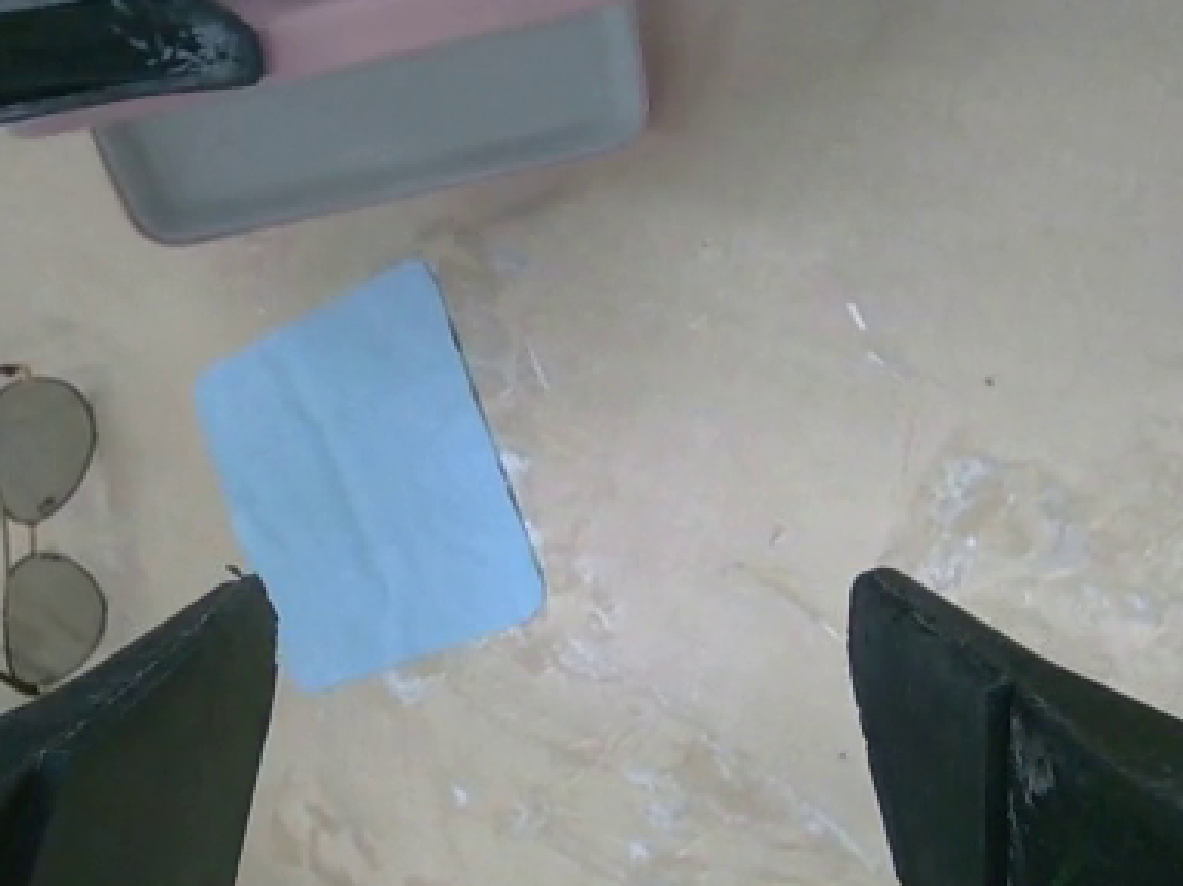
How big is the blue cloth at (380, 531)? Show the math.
Real span ≈ 13.8 cm
Opposite edges: (306, 318), (423, 653)
Span in the image = √((423 - 306)² + (653 - 318)²) = 355 px
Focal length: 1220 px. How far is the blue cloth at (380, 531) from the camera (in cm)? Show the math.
Distance = focal length · real span / span in the image = 1220 · 13.8 / 355 = 47.4 cm
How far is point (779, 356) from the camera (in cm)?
38.1
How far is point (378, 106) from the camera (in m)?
0.32
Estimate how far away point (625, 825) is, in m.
0.43
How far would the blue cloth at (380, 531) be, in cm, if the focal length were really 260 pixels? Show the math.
Distance = focal length · real span / span in the image = 260 · 13.8 / 355 = 10.1 cm
